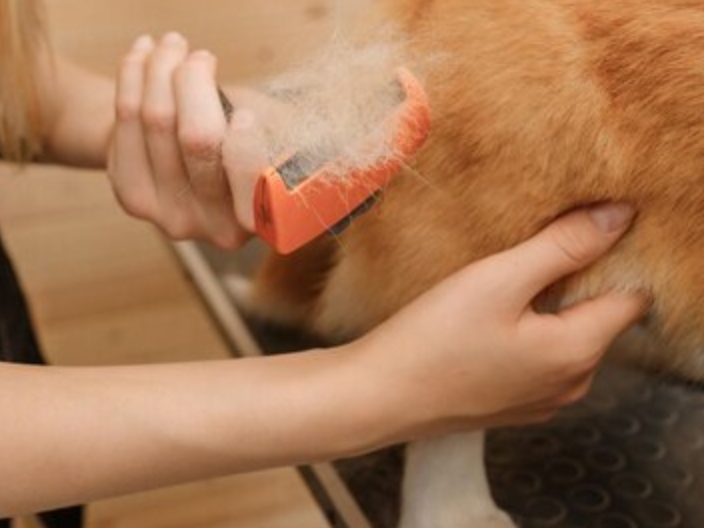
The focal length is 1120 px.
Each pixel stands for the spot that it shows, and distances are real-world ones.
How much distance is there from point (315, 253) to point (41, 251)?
742 mm

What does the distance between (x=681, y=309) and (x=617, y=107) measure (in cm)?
12

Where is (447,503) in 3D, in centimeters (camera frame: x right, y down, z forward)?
(6, 16, 76)

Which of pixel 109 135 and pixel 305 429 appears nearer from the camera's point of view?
pixel 305 429

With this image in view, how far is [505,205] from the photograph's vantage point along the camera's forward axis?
62 cm

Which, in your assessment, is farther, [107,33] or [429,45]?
[107,33]

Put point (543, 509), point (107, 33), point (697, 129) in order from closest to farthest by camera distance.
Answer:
1. point (697, 129)
2. point (543, 509)
3. point (107, 33)

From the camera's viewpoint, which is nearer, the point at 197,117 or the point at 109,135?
the point at 197,117

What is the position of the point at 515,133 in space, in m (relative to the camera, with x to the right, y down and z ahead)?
(0.09, -0.07, 0.61)

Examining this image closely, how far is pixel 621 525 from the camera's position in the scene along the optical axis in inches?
30.9

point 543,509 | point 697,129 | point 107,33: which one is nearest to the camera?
point 697,129

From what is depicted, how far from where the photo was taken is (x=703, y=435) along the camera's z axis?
89 cm

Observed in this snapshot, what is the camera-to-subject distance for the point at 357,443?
0.62 m

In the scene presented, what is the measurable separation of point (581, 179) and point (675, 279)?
7cm

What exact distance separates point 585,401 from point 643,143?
42 cm

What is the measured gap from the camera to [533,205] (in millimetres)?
617

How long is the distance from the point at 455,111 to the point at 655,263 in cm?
14

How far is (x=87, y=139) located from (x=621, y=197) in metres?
0.52

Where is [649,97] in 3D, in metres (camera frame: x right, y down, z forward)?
(0.15, -0.09, 0.56)

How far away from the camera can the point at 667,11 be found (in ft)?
1.85

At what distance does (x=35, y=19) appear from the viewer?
0.91 meters

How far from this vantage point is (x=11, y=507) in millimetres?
584

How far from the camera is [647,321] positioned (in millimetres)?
675
